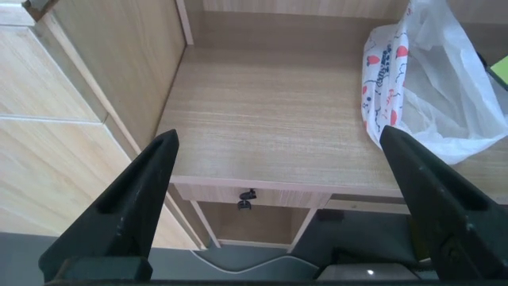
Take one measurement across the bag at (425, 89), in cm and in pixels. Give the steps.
True span ≈ 21.9 cm
Edges: (366, 129), (477, 55)
Span in the image = √((477 − 366)² + (129 − 55)²) = 133 px
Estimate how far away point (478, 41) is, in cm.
60.6
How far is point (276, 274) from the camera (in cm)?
94.3
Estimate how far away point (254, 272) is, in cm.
94.1
